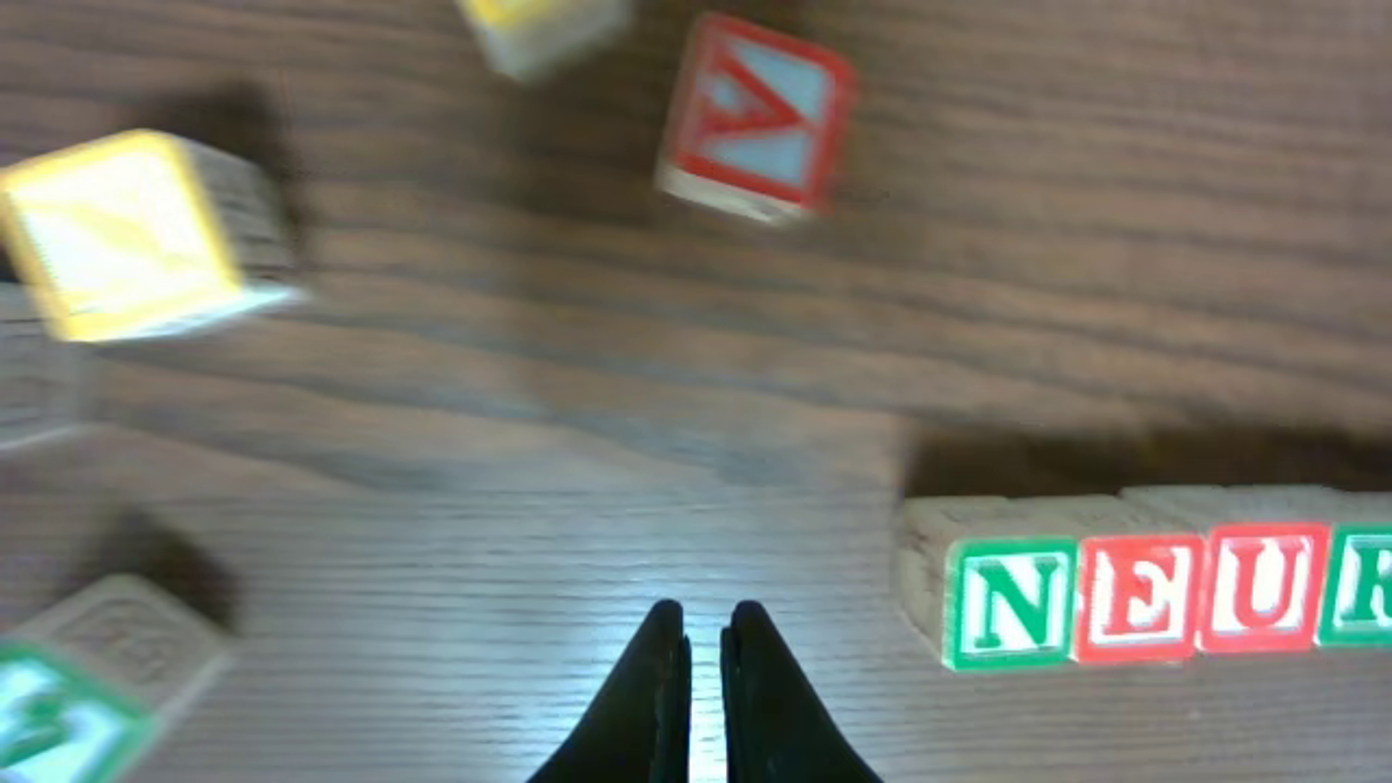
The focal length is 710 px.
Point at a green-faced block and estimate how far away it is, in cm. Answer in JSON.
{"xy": [1012, 575], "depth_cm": 15.1}
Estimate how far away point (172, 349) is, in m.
0.15
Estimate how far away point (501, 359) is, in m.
0.16
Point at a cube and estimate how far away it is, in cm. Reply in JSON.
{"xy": [109, 664], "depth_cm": 13.7}
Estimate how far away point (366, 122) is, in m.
0.15
